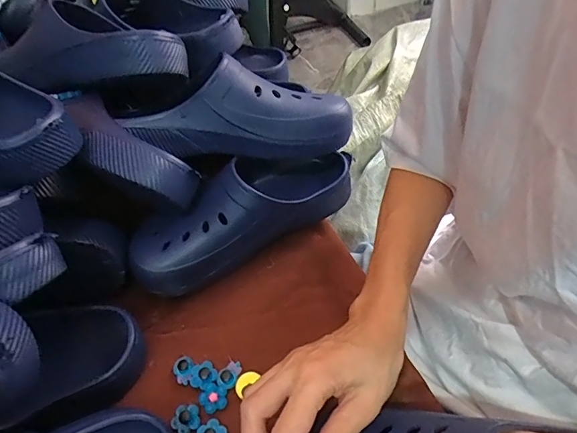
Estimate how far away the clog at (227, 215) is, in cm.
45.6
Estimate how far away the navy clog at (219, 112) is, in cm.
44.0
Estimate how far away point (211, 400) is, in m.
0.366
